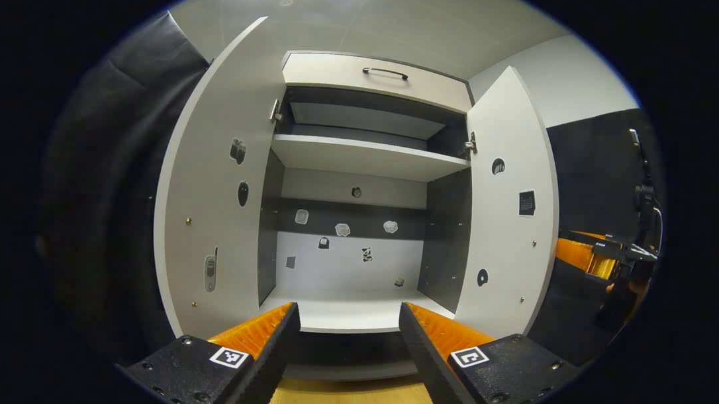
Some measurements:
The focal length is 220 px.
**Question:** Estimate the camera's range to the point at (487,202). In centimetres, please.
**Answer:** Approx. 39.4 centimetres.

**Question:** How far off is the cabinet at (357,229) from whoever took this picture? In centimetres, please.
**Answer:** Approx. 66.2 centimetres.

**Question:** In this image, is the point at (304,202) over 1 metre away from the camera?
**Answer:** No.

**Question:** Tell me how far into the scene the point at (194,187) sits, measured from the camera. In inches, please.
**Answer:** Approx. 5.9 inches.

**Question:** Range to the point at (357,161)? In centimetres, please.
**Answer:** Approx. 56.1 centimetres.

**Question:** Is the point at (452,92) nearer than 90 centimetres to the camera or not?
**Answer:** Yes.

